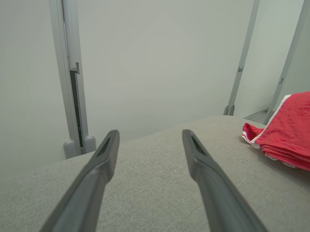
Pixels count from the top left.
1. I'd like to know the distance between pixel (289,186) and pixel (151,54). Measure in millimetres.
595 millimetres
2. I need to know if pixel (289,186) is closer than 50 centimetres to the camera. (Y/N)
Y
